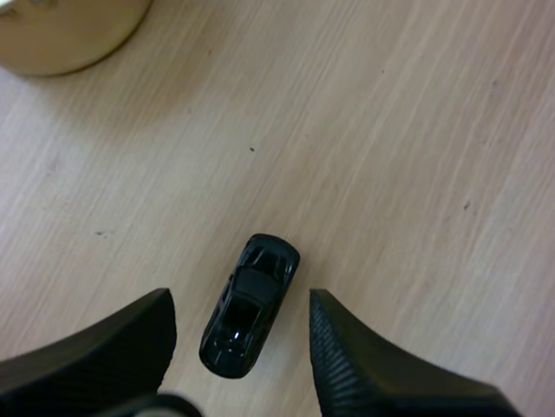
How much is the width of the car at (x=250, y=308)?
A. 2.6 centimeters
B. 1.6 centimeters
A.
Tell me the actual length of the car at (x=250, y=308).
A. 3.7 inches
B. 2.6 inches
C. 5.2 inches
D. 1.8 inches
B.
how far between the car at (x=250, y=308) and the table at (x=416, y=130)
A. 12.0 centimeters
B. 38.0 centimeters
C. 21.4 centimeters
A.
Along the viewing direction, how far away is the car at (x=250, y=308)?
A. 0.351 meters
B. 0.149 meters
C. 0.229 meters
B.
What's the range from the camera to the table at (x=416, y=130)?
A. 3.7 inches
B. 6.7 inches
B.
